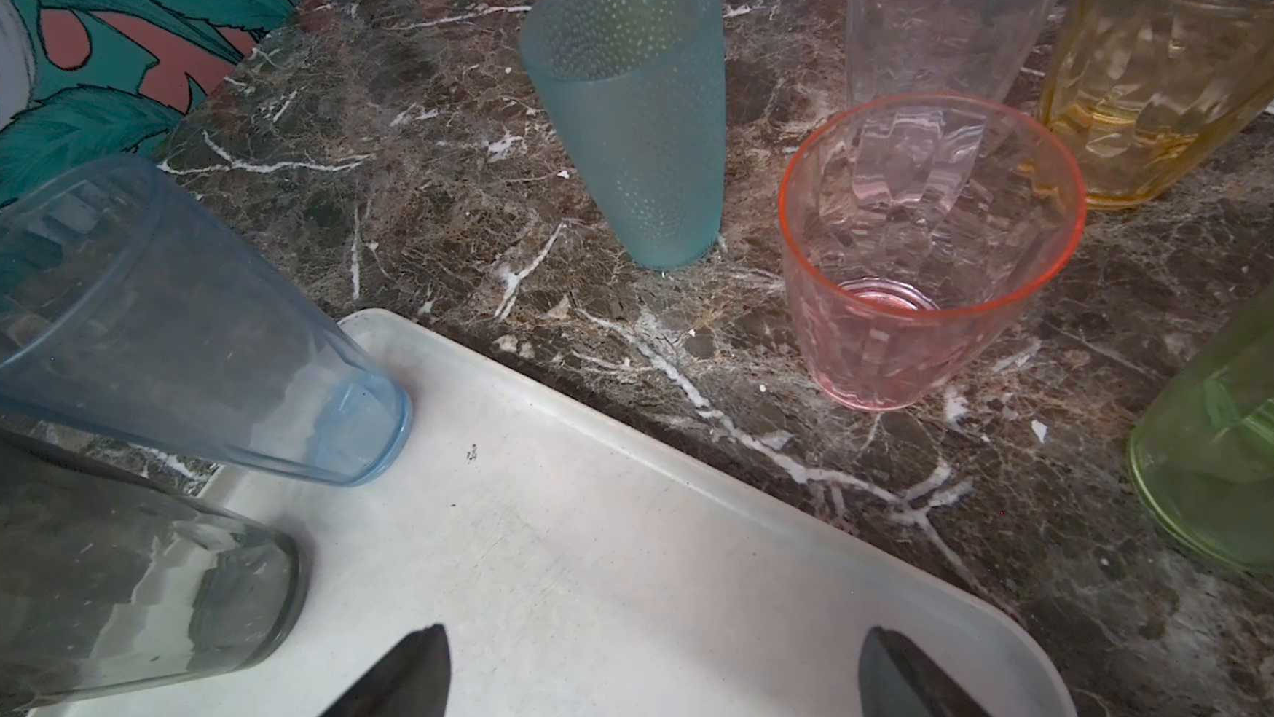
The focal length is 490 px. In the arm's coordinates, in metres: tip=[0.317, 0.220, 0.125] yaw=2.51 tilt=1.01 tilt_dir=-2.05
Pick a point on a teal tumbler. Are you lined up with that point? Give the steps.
Teal tumbler: pixel (631, 115)
Where the gripper would land, going straight down: (711, 667)
Gap right in the picture ~ -0.005 m
Gap up in the picture ~ 0.165 m
Picture right, in the arm's axes = (cos(yaw), sin(yaw)) = (cos(2.51), sin(2.51)) = (-0.807, 0.590)
Picture up, in the arm's axes = (-sin(yaw), cos(yaw)) = (-0.590, -0.807)
Move = gap right * picture right + gap up * picture up = -0.005 * (-0.807, 0.590) + 0.165 * (-0.590, -0.807) = (-0.093, -0.136) m
Target = tip + move = (0.317, 0.220) + (-0.093, -0.136) = (0.224, 0.084) m
Length of the move = sqrt((-0.093)**2 + (-0.136)**2) = 0.165 m
Lined up (within 0.02 m)? 0.165 >= 0.02, so no
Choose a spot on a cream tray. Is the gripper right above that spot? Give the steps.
Cream tray: pixel (561, 516)
Where the gripper would land, going straight down: (711, 667)
Gap right in the picture ~ -0.064 m
Gap up in the picture ~ 0.057 m
Picture right, in the arm's axes = (cos(yaw), sin(yaw)) = (cos(2.51), sin(2.51)) = (-0.807, 0.590)
Picture up, in the arm's axes = (-sin(yaw), cos(yaw)) = (-0.590, -0.807)
Move = gap right * picture right + gap up * picture up = -0.064 * (-0.807, 0.590) + 0.057 * (-0.590, -0.807) = (0.018, -0.084) m
Target = tip + move = (0.317, 0.220) + (0.018, -0.084) = (0.335, 0.136) m
Length of the move = sqrt(0.018**2 + (-0.084)**2) = 0.086 m
Lined up (within 0.02 m)? 0.086 >= 0.02, so no
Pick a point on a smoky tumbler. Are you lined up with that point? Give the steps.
Smoky tumbler: pixel (108, 568)
Where the gripper would land, going straight down: (711, 667)
Gap right in the picture ~ -0.191 m
Gap up in the picture ~ 0.029 m
Picture right, in the arm's axes = (cos(yaw), sin(yaw)) = (cos(2.51), sin(2.51)) = (-0.807, 0.590)
Picture up, in the arm's axes = (-sin(yaw), cos(yaw)) = (-0.590, -0.807)
Move = gap right * picture right + gap up * picture up = -0.191 * (-0.807, 0.590) + 0.029 * (-0.590, -0.807) = (0.137, -0.136) m
Target = tip + move = (0.317, 0.220) + (0.137, -0.136) = (0.454, 0.084) m
Length of the move = sqrt(0.137**2 + (-0.136)**2) = 0.193 m
Lined up (within 0.02 m)? 0.193 >= 0.02, so no
